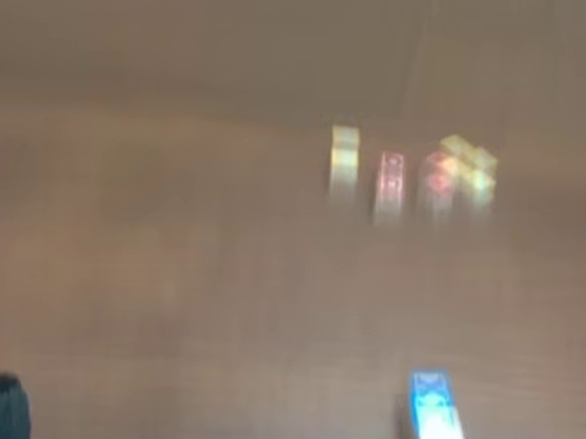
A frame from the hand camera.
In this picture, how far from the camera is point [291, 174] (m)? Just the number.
0.654
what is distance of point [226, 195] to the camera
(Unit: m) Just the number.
0.613
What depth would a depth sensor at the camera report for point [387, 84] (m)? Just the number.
0.696
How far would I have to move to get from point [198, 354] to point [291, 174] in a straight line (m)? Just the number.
0.266
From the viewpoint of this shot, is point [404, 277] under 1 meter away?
yes
